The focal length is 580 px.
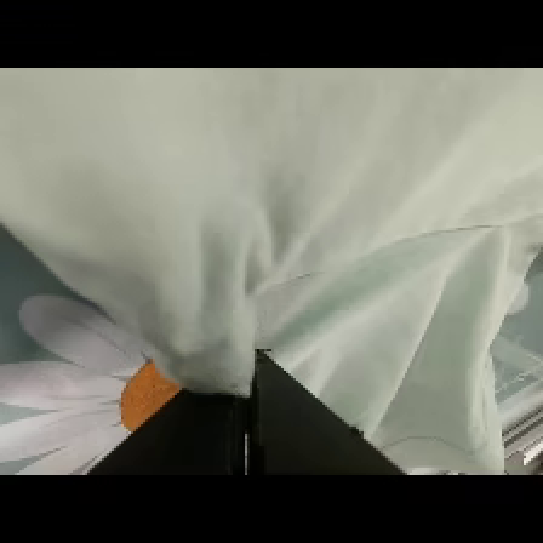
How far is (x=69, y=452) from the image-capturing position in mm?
155

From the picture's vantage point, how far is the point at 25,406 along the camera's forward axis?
0.139m

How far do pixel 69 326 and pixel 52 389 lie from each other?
0.063ft

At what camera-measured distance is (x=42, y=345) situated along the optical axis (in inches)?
5.17

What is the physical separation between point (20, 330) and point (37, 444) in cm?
3.8

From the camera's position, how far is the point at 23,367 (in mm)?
132

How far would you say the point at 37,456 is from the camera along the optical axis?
15.0 cm

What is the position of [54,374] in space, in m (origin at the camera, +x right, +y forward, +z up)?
(-0.047, 0.138, -0.022)

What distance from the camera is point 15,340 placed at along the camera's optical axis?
12.7cm

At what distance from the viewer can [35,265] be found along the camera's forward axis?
11.9 centimetres

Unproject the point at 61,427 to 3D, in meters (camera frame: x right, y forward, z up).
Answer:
(-0.049, 0.149, -0.038)

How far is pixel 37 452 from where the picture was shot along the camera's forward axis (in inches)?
5.88

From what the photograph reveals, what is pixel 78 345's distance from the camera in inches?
5.36

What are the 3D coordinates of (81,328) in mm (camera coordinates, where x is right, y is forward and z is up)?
(-39, 133, -11)

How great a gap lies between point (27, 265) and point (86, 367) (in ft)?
0.110
